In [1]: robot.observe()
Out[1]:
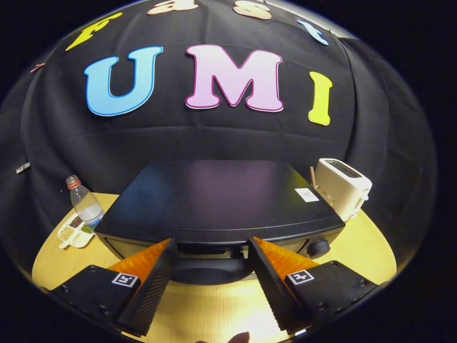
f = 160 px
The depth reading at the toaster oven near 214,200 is 19.8 centimeters.
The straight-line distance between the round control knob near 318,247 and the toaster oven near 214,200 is 16.0 centimeters.
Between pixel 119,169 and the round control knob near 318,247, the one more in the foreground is the round control knob near 318,247.
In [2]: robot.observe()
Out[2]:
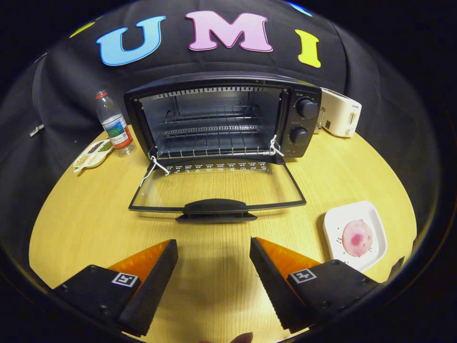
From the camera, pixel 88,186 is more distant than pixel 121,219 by 6.0 centimeters.
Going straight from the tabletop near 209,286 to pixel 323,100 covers 63.4 centimeters.
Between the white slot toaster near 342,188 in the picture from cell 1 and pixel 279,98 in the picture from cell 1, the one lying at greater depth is pixel 279,98 in the picture from cell 1.
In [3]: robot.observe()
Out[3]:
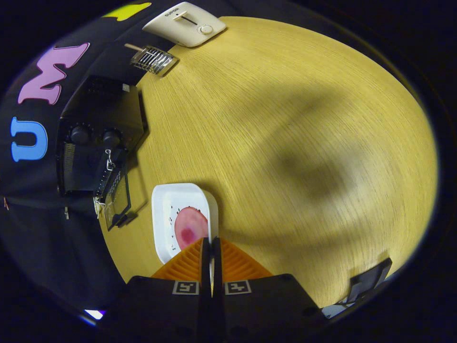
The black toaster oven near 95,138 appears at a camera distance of 20.8 centimeters.
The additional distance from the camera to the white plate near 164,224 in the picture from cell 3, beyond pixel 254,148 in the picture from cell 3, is 5.3 centimeters.
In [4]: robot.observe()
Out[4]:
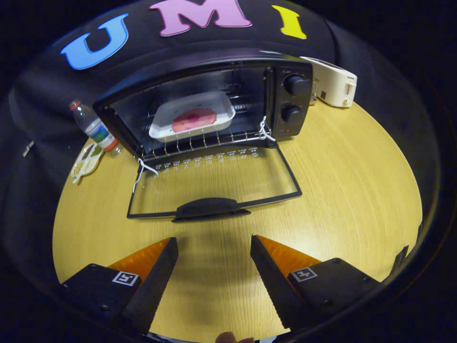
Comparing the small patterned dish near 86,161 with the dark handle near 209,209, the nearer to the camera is the dark handle.
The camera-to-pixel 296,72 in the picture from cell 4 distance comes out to 16.2 centimeters.
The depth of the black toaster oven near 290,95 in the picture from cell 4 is 20.1 centimeters.
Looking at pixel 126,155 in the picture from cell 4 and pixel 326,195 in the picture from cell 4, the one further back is pixel 126,155 in the picture from cell 4.
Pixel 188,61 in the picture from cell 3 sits 24.7 centimeters from the camera.
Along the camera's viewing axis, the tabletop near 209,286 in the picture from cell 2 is 14.9 centimeters out.
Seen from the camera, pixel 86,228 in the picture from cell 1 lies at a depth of 26.9 centimeters.
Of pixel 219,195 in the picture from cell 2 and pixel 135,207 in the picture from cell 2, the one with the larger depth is pixel 219,195 in the picture from cell 2.
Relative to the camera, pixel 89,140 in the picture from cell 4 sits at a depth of 43.7 centimeters.
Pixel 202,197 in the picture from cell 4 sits 25.2 centimeters from the camera.
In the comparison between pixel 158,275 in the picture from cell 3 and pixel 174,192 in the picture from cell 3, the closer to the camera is pixel 158,275 in the picture from cell 3.
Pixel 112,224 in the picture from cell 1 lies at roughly 13.3 centimeters from the camera.
